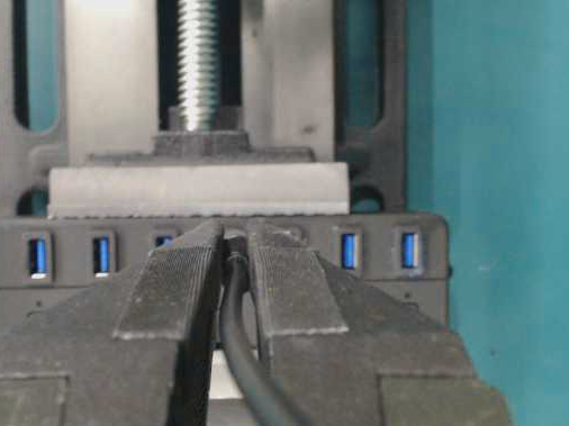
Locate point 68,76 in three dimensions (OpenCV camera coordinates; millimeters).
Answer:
(-79, -50, 264)

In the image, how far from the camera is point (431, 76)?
0.304 meters

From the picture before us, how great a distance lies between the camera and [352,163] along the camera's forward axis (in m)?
0.291

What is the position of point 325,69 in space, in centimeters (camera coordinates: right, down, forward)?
(1.5, -5.3, 27.1)

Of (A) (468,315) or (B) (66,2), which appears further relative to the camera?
(A) (468,315)

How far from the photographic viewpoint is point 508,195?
0.309 meters

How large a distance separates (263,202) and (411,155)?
0.280ft

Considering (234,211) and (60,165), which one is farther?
(60,165)

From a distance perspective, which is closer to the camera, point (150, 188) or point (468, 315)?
point (150, 188)

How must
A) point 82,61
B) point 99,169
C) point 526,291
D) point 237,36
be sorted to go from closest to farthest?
point 99,169, point 82,61, point 237,36, point 526,291

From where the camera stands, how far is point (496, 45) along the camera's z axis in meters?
0.306

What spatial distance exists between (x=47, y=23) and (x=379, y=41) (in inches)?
5.30

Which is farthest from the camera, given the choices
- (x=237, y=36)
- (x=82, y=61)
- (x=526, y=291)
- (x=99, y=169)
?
(x=526, y=291)

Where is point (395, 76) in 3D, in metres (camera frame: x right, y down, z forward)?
(0.044, -0.054, 0.294)

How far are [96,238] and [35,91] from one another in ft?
0.289

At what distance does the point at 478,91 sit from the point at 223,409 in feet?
0.541

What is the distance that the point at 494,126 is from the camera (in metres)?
0.307

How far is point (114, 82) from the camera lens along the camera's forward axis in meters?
0.265

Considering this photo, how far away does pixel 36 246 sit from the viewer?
0.786 feet

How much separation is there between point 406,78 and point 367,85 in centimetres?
1.6

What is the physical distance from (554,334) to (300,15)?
0.170 m

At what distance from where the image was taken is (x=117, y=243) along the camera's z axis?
241 millimetres

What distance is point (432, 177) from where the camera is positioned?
0.306m
